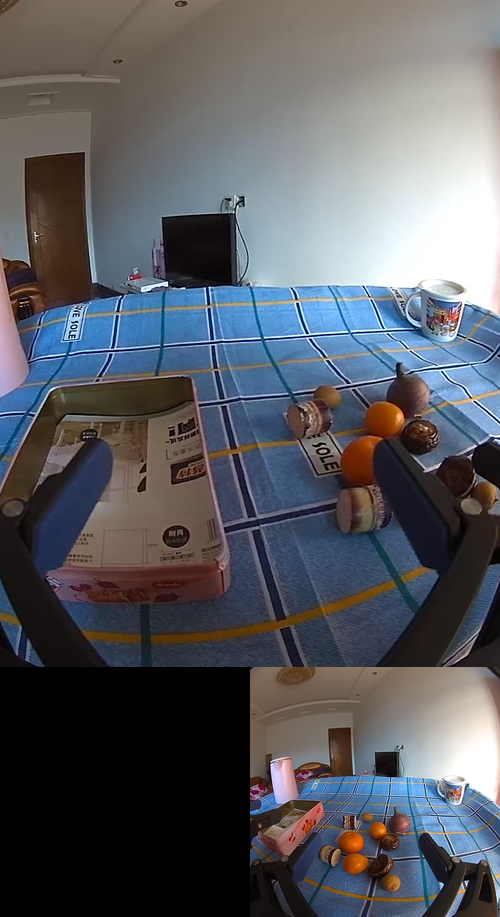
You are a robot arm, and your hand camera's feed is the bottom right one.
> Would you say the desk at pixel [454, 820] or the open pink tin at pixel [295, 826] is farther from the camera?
the desk
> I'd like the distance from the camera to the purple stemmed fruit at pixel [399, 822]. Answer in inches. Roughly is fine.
9 in
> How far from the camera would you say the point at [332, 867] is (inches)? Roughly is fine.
6 in
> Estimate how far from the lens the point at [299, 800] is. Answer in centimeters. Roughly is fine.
35 cm
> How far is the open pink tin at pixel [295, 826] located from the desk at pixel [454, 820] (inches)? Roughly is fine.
16 in
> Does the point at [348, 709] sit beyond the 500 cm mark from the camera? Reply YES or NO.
NO
